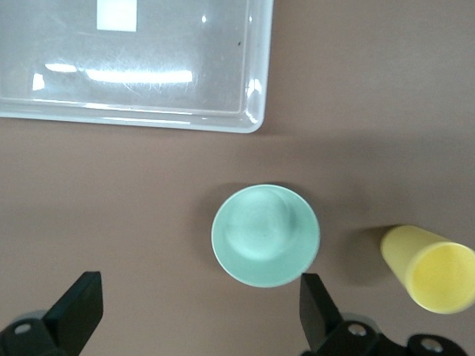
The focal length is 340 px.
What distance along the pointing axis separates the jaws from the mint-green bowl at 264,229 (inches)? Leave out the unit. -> 10.0
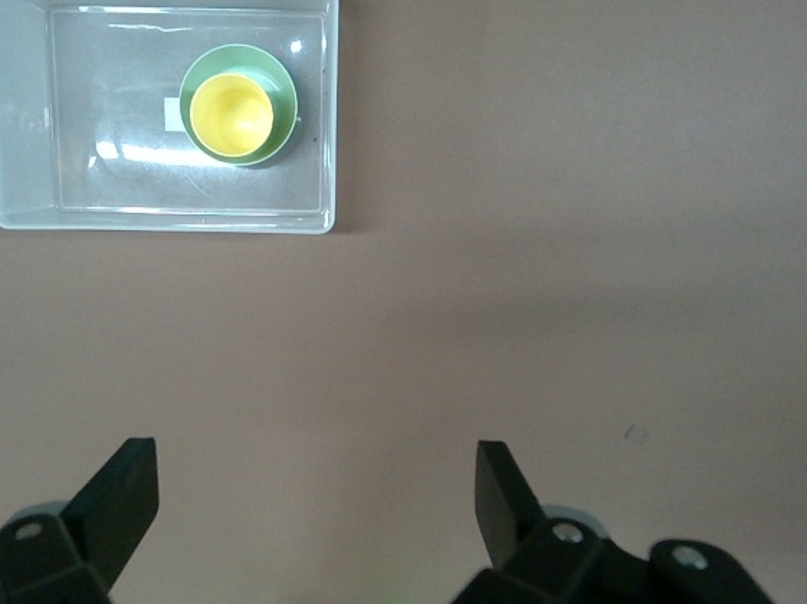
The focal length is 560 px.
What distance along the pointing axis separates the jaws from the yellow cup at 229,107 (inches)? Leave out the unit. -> 15.5
